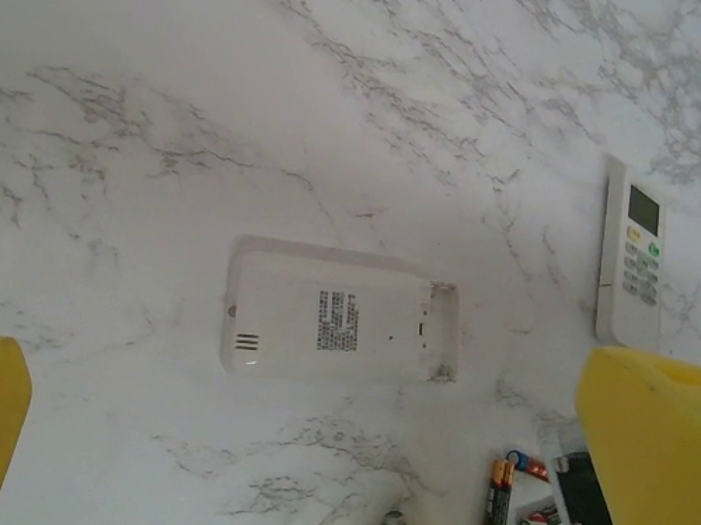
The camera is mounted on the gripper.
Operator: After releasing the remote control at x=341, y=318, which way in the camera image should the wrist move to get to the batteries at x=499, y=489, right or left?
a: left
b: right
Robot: b
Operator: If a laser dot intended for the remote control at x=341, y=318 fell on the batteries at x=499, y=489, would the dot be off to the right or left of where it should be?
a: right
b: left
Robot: a
